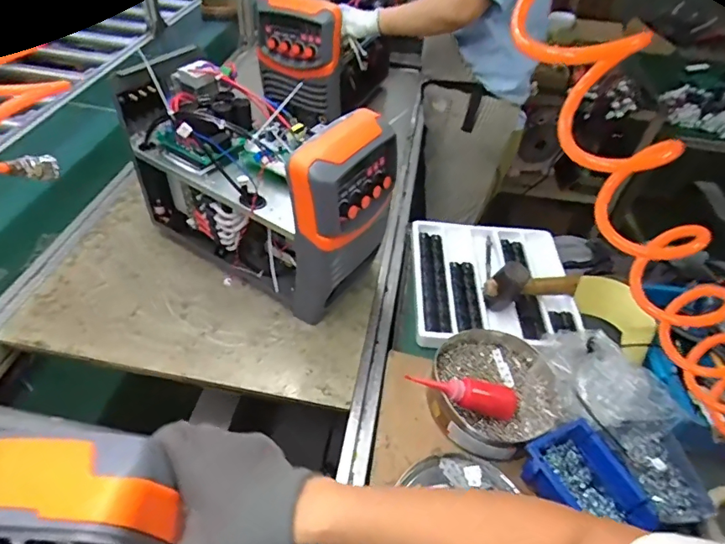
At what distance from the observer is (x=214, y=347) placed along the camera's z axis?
80.7 cm

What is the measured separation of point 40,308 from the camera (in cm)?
84.1

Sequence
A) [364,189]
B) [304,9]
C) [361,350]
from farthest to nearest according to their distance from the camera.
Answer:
1. [304,9]
2. [361,350]
3. [364,189]

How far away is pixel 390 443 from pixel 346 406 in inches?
3.91

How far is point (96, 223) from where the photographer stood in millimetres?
1015

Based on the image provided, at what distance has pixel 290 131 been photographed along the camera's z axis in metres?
0.822

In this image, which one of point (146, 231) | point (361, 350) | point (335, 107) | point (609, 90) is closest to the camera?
point (361, 350)

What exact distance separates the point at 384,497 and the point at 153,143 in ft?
2.422

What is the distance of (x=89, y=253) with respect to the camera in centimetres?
94.4

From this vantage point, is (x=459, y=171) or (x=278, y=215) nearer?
(x=278, y=215)

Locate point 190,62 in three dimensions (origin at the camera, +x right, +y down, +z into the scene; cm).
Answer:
(-31.7, -38.7, 87.3)

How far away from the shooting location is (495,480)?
657 mm

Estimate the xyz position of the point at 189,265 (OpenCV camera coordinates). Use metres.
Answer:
(-0.343, -0.012, 0.935)

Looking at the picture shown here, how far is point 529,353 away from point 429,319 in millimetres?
174

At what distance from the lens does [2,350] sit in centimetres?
79.9

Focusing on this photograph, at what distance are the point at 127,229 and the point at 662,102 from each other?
196.0 cm

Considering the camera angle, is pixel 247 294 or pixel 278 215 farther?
pixel 247 294

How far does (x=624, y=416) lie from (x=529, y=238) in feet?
1.452

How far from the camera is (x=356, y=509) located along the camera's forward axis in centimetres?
34.2

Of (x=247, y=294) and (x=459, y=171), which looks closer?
(x=247, y=294)

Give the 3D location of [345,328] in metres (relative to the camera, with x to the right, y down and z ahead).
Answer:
(-0.031, 0.103, 0.857)

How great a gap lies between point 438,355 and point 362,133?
1.229ft

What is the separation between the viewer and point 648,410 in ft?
2.282
